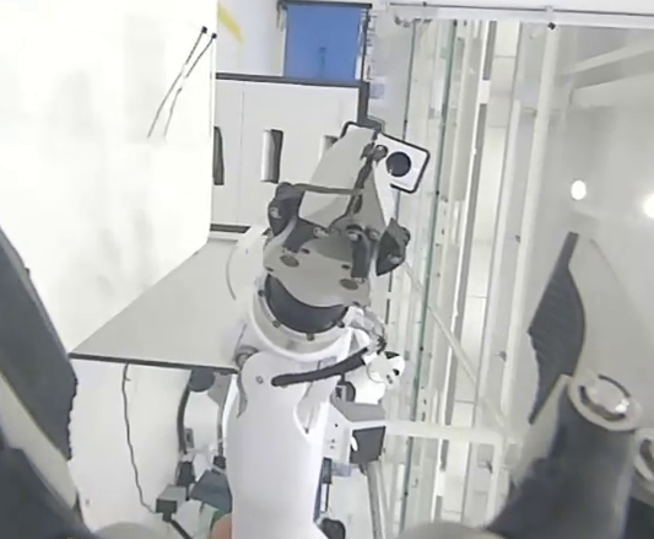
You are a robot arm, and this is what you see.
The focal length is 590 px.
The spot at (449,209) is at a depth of 544.2 cm.
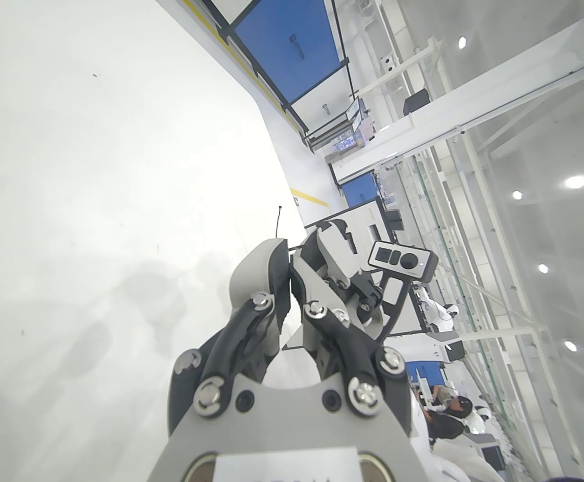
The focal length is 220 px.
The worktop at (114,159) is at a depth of 18.8 cm.
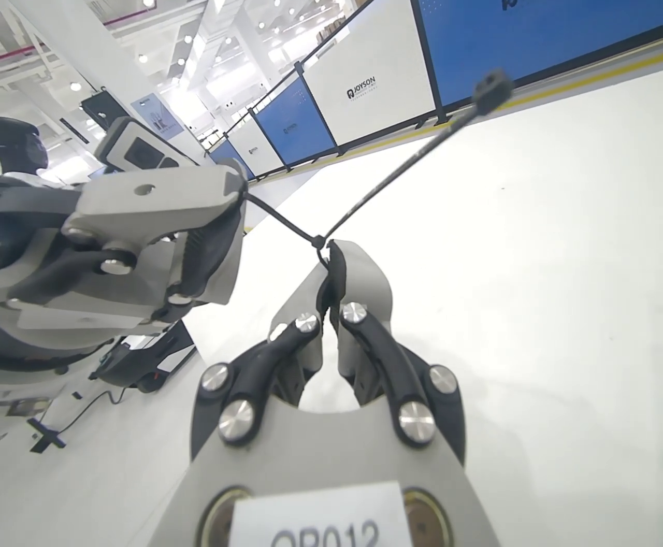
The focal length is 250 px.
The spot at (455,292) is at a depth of 20.6 cm.
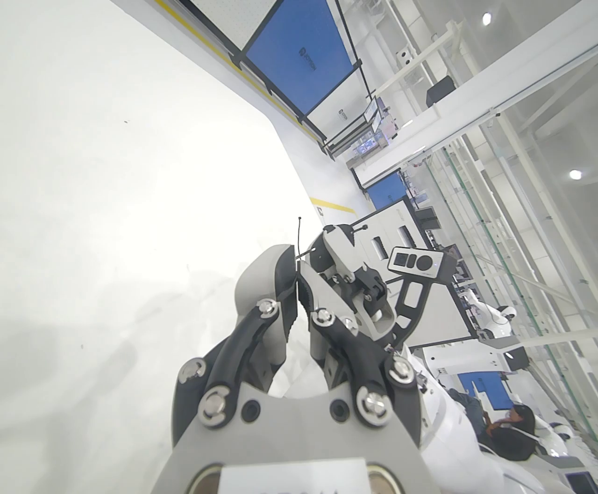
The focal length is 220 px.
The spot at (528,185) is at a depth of 339.5 cm.
